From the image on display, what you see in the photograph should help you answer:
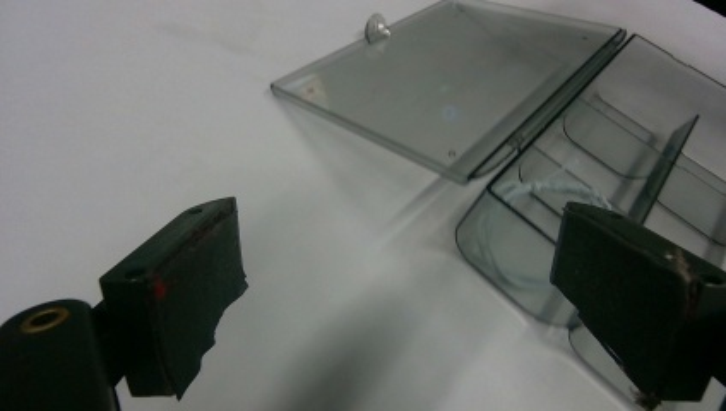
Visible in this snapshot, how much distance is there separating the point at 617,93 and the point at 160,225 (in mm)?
304

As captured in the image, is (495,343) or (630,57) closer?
(495,343)

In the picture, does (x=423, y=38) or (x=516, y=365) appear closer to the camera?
(x=516, y=365)

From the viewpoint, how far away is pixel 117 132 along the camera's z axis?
17.5 cm

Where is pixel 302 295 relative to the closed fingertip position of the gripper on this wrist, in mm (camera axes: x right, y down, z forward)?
(-34, 29, 36)

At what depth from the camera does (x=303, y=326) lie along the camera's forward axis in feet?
0.47

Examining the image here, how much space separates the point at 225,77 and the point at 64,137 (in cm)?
8.1

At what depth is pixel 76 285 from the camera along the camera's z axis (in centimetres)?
13.6

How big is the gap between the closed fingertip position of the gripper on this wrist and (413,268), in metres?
0.06

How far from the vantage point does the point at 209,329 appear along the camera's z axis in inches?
2.99

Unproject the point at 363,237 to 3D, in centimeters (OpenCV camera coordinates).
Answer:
(0.0, 1.4, 16.8)

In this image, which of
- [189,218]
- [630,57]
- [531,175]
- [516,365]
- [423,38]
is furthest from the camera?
[630,57]

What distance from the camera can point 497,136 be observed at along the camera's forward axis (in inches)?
8.69

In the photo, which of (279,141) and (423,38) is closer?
(279,141)

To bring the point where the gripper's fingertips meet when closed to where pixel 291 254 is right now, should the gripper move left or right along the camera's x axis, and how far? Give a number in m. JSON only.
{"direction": "left", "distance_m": 0.040}

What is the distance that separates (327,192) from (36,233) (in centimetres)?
11.7

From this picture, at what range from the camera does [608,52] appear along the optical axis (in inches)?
8.11

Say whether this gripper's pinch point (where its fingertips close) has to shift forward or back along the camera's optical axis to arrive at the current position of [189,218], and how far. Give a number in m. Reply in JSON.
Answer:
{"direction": "back", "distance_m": 0.035}

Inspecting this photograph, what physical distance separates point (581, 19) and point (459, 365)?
324mm

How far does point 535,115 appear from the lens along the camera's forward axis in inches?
6.56

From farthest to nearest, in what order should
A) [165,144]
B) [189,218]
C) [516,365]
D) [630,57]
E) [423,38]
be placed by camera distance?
[630,57], [423,38], [165,144], [516,365], [189,218]

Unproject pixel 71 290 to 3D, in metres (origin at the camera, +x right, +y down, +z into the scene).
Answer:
(-0.107, 0.031, 0.135)

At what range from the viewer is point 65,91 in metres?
0.18

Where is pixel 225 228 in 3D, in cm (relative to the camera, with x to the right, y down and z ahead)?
(-3.0, 0.5, 8.0)

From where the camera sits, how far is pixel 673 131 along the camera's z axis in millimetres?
250

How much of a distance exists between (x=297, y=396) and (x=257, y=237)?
6.5cm
